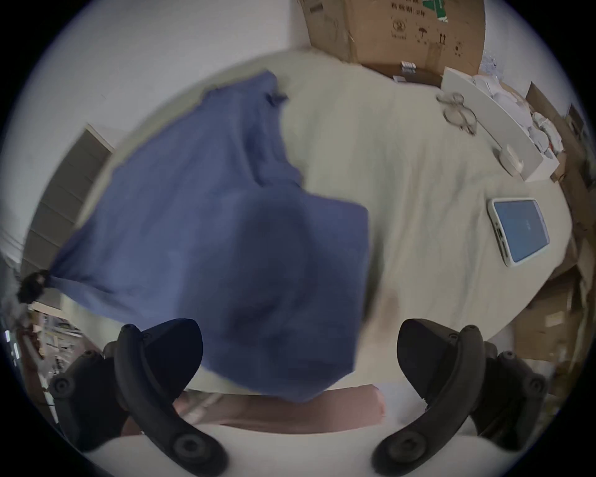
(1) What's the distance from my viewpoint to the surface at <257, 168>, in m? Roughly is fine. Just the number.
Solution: 0.19
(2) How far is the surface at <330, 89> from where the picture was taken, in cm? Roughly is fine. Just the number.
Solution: 23
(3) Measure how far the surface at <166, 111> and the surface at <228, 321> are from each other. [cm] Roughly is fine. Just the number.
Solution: 87
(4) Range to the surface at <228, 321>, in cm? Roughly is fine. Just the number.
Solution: 16
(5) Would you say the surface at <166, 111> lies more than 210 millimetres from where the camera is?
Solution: yes
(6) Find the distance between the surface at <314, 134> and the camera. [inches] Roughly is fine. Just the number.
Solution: 7
